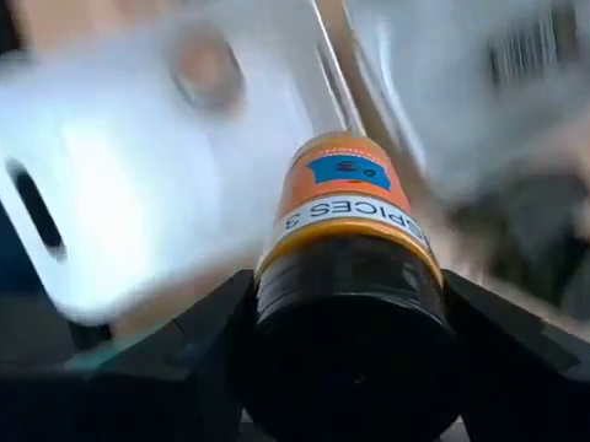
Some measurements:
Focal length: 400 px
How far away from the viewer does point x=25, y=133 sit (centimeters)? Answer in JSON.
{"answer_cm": 23.8}
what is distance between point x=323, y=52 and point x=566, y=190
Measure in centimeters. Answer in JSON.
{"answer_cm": 17.9}
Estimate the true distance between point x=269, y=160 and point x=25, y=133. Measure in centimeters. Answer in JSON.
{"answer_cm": 15.3}
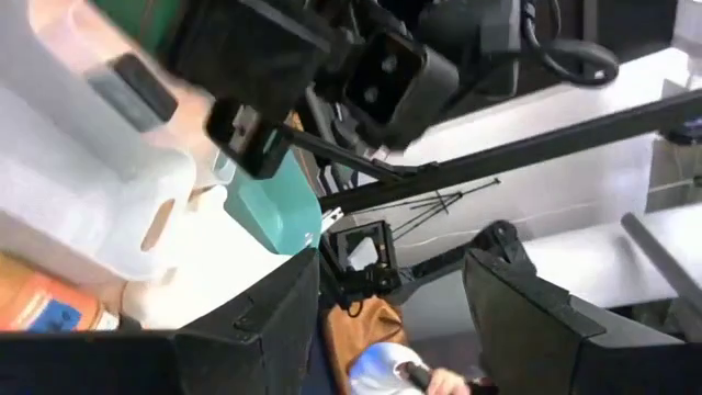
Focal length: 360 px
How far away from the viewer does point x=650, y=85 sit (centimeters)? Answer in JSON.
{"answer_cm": 250.4}
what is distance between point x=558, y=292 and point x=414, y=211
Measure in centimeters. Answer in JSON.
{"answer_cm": 265.0}
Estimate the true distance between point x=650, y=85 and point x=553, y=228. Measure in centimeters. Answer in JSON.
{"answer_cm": 121.1}
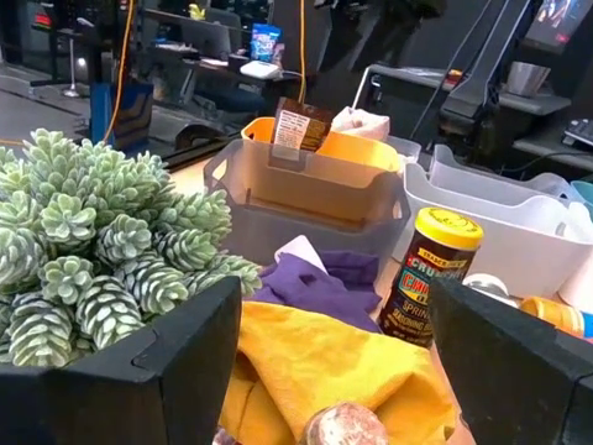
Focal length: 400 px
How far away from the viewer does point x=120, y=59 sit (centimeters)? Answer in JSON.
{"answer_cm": 234.4}
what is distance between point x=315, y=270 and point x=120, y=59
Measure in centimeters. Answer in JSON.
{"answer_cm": 248.5}
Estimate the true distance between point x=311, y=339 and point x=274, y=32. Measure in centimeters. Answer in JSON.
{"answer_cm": 245.8}
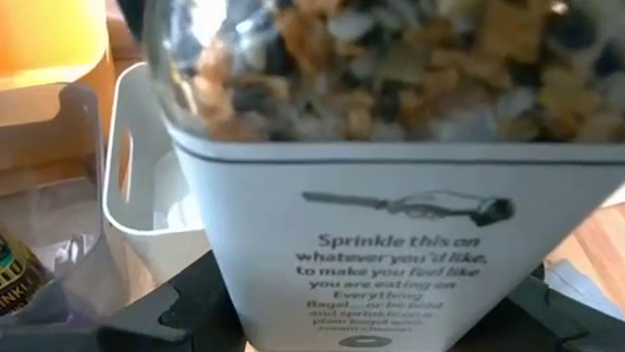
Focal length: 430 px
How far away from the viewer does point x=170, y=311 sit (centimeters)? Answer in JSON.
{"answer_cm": 6.4}
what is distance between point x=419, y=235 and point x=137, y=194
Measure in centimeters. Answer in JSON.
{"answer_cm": 24.2}
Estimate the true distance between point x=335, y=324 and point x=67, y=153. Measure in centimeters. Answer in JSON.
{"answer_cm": 28.3}
